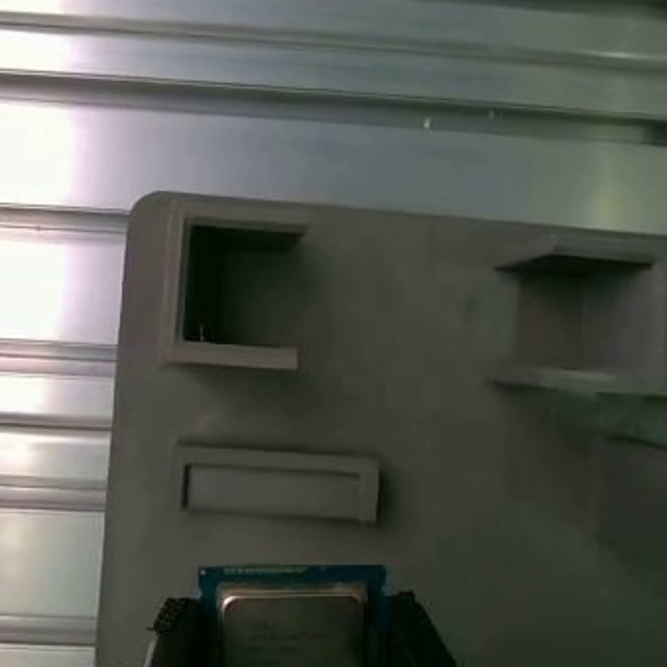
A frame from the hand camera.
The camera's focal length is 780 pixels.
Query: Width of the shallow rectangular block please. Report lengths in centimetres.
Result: 1.9 cm
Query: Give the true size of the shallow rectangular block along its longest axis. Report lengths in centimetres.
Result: 5.5 cm
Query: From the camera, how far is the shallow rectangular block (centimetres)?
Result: 21.5 cm
